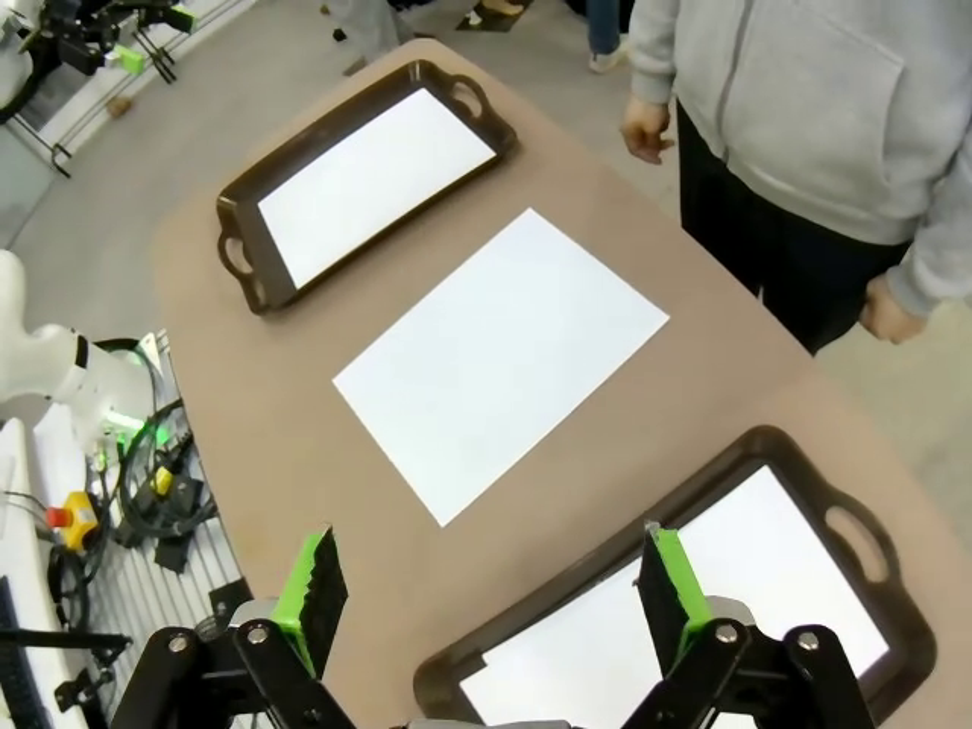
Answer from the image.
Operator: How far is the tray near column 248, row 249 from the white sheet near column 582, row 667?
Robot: 0.651m
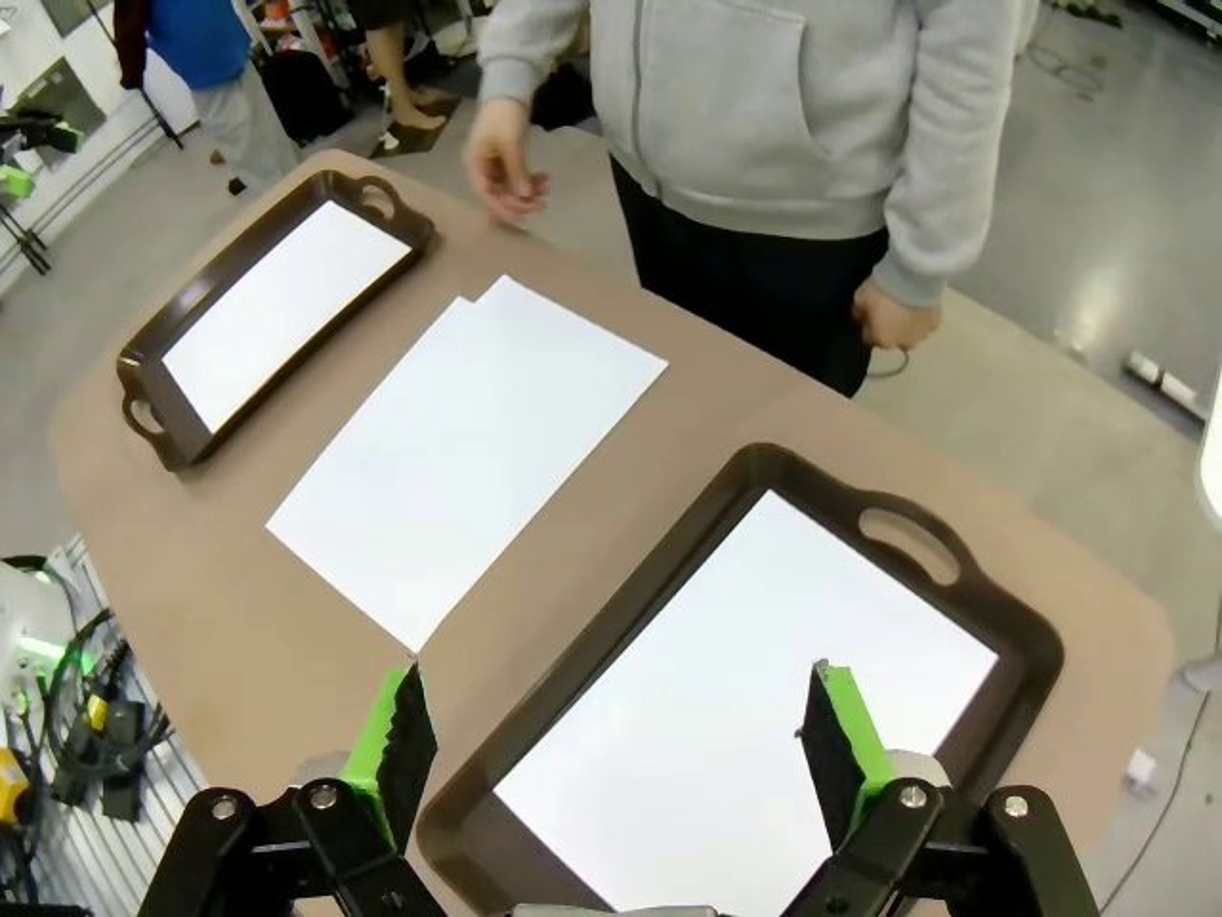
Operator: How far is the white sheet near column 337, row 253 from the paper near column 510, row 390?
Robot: 0.329m
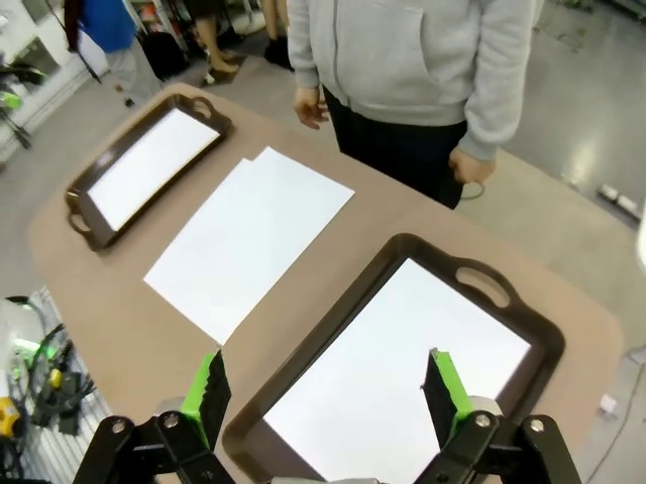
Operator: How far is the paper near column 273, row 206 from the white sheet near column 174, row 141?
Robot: 0.331m
